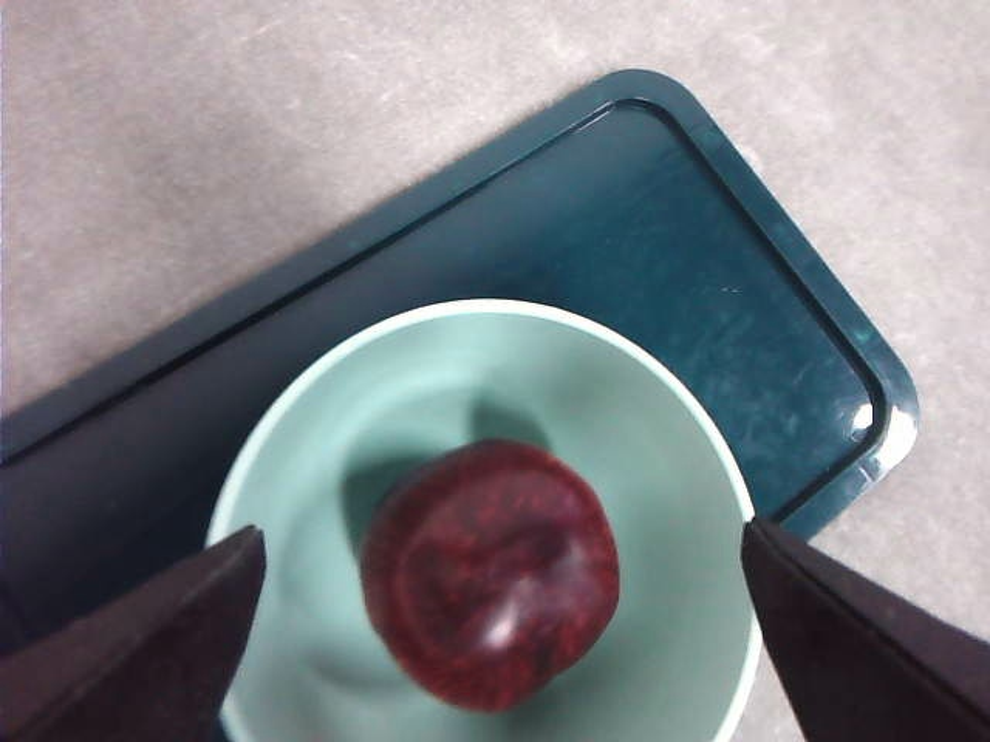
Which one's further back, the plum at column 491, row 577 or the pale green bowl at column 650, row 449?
When the plum at column 491, row 577 and the pale green bowl at column 650, row 449 are compared by camera distance, the farther is the pale green bowl.

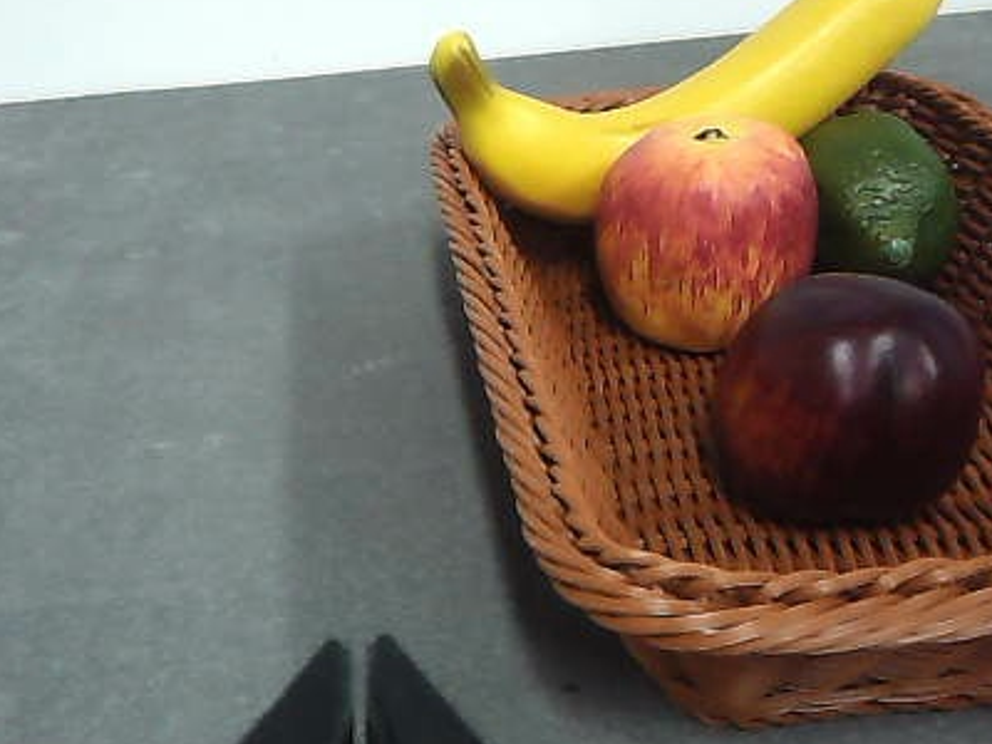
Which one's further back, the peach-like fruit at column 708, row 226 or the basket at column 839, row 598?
When the peach-like fruit at column 708, row 226 and the basket at column 839, row 598 are compared by camera distance, the farther is the peach-like fruit.

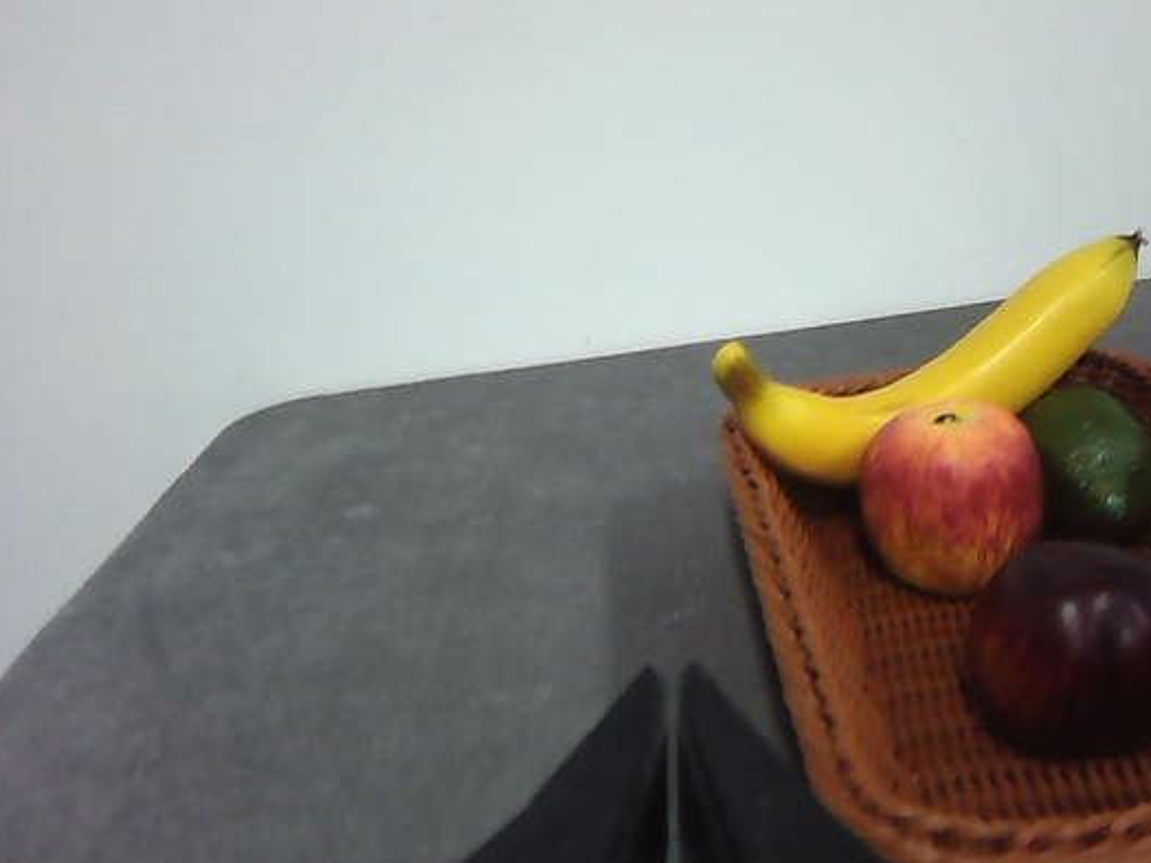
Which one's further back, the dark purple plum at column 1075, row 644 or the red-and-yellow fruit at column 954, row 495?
When the dark purple plum at column 1075, row 644 and the red-and-yellow fruit at column 954, row 495 are compared by camera distance, the farther is the red-and-yellow fruit.

